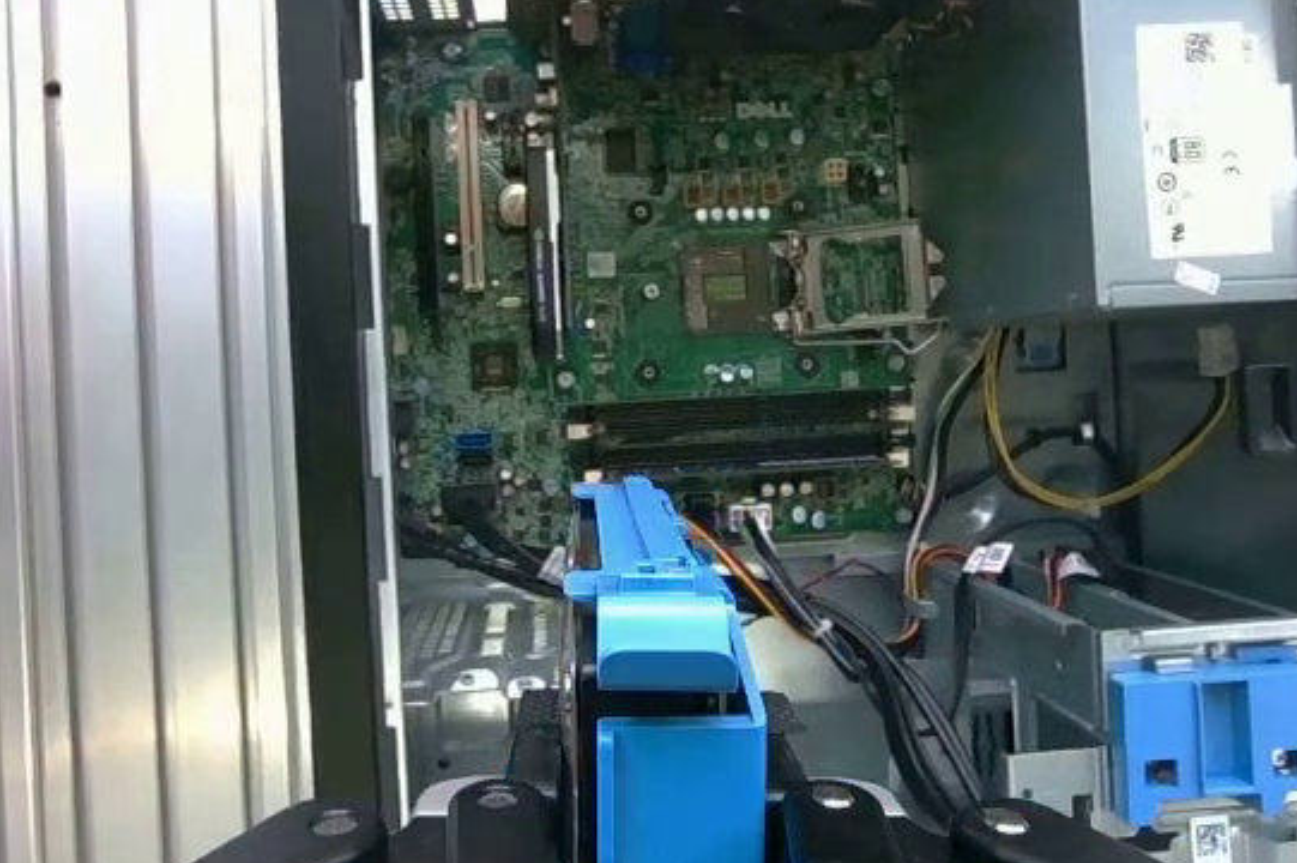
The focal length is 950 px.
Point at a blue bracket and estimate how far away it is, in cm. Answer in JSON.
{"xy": [1255, 727], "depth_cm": 29.8}
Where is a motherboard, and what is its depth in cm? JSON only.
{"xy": [653, 274], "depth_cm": 44.6}
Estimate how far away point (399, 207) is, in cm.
43.8
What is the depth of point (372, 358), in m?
0.29
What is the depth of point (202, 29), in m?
0.46
